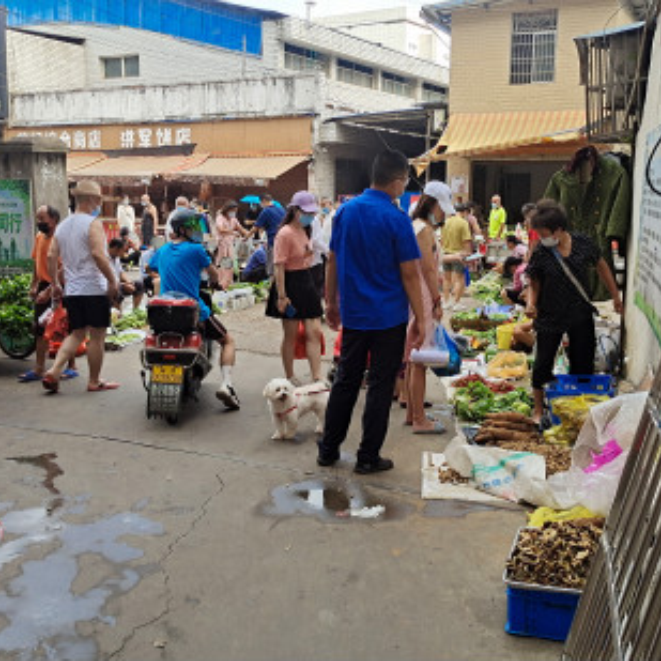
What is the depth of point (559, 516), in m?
4.289
